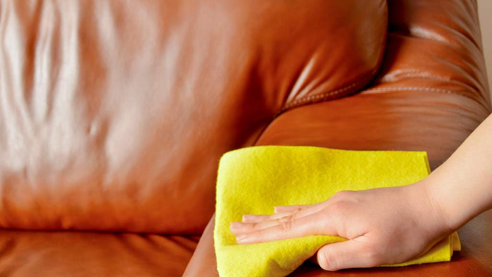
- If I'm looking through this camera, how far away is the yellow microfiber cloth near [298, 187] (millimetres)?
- Maybe 654mm.
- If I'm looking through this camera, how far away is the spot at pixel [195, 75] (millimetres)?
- Maybe 796mm.
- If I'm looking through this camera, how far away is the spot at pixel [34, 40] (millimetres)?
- Maybe 844mm.
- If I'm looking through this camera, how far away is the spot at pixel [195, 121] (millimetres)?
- Maybe 796mm.
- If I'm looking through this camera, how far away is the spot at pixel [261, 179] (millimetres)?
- Maybe 658mm.
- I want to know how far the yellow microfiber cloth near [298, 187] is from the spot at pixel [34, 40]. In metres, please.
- Looks like 0.339m.
